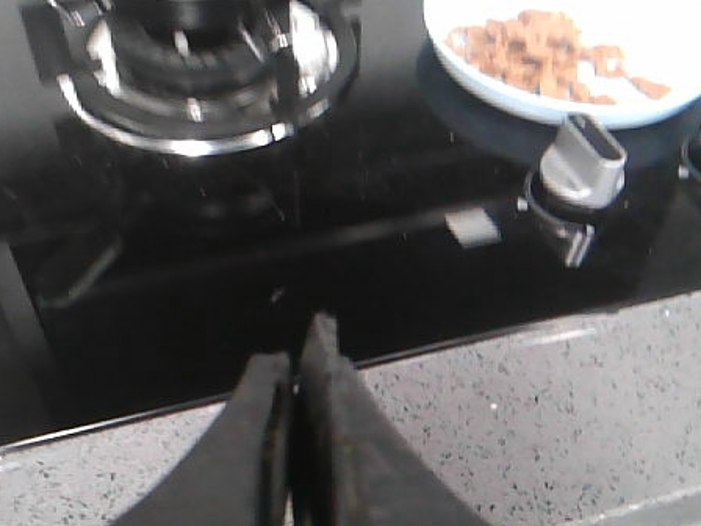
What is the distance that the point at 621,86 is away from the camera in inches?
18.59

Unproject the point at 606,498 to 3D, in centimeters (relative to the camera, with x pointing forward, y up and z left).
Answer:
(30.7, -9.0, -9.8)

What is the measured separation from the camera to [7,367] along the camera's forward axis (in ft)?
1.08

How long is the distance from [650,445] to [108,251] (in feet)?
0.85

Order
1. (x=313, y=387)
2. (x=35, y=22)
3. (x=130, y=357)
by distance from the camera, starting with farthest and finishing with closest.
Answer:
(x=35, y=22), (x=130, y=357), (x=313, y=387)

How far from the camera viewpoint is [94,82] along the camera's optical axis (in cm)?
43.7

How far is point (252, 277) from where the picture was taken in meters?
0.37

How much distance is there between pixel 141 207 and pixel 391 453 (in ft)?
1.08

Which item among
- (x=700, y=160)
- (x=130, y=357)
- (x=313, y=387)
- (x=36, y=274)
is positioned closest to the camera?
(x=313, y=387)

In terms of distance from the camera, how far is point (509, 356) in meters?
0.35

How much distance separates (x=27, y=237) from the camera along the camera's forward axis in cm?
37.9

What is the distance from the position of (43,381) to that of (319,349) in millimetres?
241

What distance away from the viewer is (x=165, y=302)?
0.35 m

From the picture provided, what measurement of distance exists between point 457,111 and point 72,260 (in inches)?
9.31

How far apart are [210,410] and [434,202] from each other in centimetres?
16.3

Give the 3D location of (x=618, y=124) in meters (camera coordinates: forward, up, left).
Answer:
(0.441, 0.078, -0.151)

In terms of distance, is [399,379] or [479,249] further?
[479,249]

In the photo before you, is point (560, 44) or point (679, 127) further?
point (560, 44)

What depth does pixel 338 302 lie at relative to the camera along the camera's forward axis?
361mm

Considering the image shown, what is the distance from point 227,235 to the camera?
38.5 cm

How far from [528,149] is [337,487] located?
378 mm

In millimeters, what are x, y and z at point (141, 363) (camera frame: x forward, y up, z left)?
(334, -44, 91)

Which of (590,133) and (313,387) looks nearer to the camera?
(313,387)
